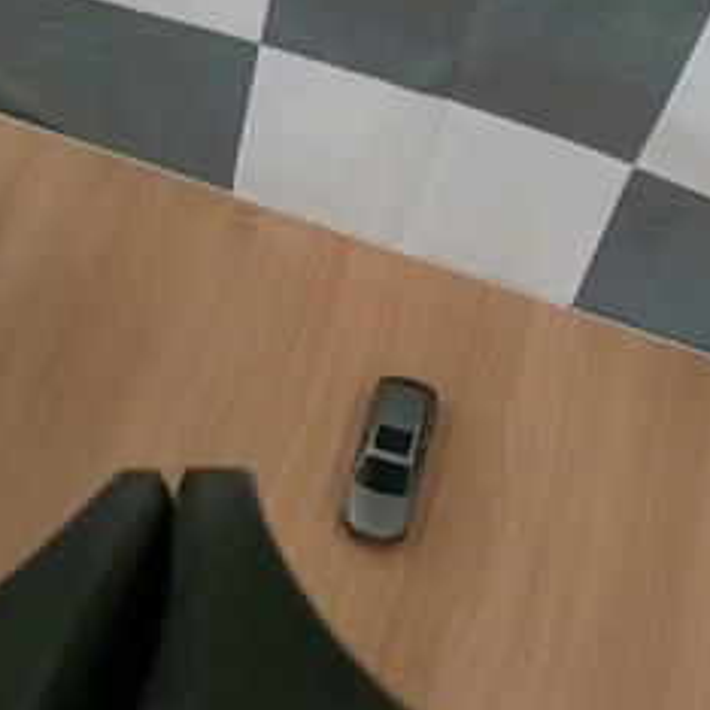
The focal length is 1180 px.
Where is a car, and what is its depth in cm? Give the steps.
Position in the image: (398, 432)
Edge pixels: (370, 539), (410, 380)
Span in the image = sqrt((410 - 370)**2 + (539 - 380)**2) = 164 px
True span ~ 6.3 cm
Distance = focal length * true span / span in the image = 1180 * 6.3 / 164 = 45.3 cm
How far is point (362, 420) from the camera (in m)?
0.48
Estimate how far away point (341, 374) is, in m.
0.49
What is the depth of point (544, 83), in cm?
44.8
